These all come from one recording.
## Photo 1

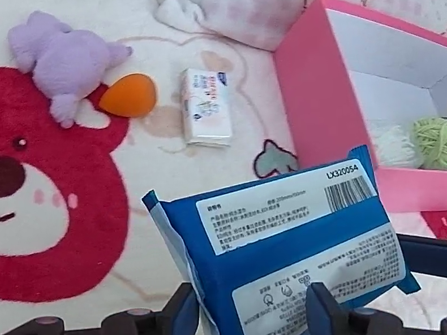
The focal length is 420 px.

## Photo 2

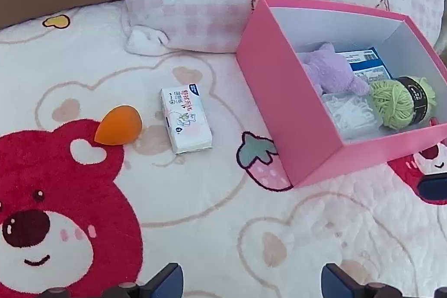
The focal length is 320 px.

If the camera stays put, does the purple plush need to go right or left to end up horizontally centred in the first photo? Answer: right
